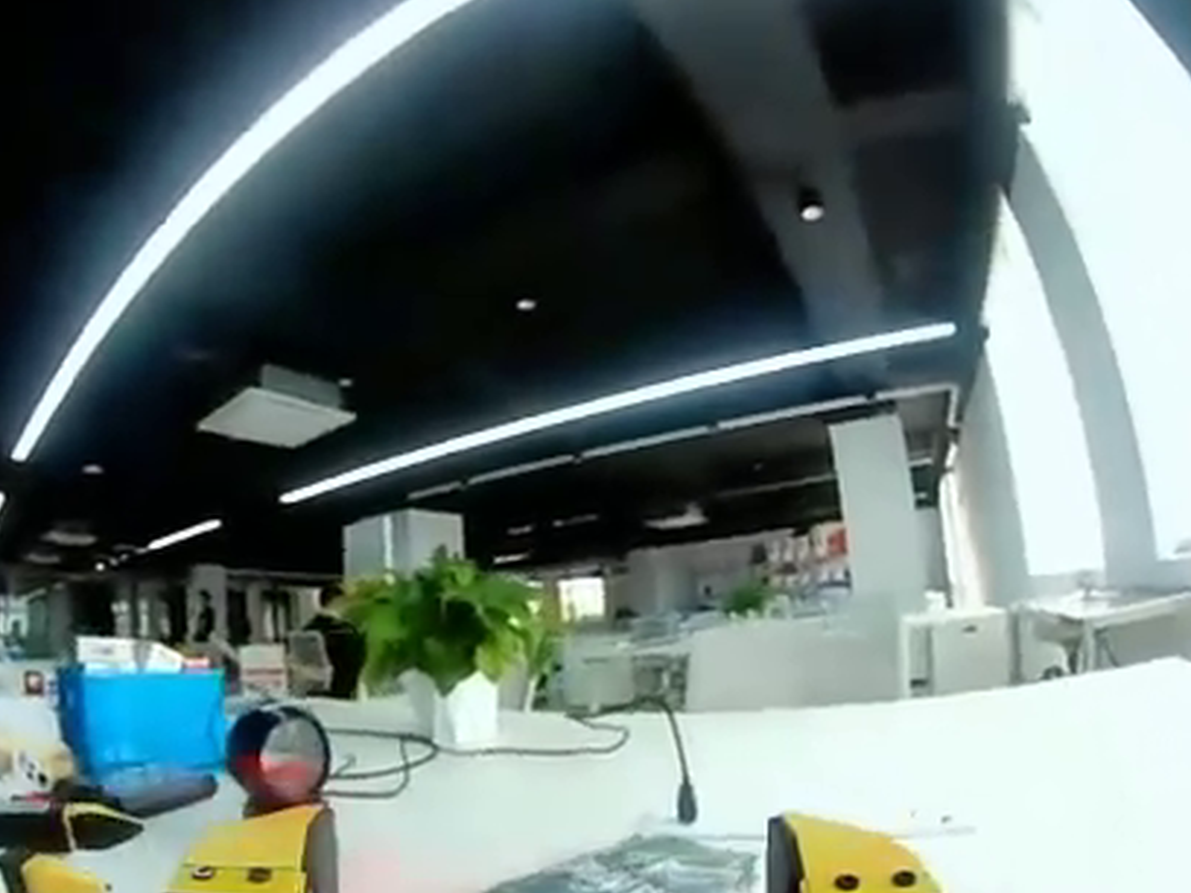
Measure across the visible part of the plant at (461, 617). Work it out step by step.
Physical size ≈ 28.8 cm
Edge pixels: (365, 651), (536, 592)
Size in pixels = √((536 - 365)² + (651 - 592)²) = 181 px
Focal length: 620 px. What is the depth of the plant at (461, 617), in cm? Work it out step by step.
Depth = focal length · physical size / size in pixels = 620 · 28.8 / 181 = 98.7 cm
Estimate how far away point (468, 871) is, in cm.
42.4
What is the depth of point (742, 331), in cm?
358.8
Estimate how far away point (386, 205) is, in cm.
239.8
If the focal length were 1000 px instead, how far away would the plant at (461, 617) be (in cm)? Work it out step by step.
Depth = focal length · physical size / size in pixels = 1000 · 28.8 / 181 = 159.1 cm
